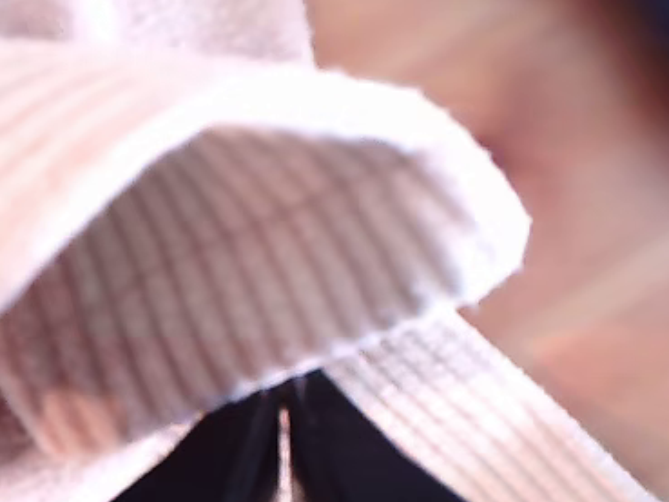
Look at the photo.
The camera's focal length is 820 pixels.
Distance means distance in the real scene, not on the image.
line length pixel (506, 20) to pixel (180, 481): 76 mm
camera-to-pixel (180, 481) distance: 91 mm
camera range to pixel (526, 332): 139 mm
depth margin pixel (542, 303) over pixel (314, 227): 38 mm
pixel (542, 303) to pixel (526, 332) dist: 6 mm
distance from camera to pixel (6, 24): 105 mm
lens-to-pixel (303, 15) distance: 112 mm
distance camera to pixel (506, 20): 117 mm
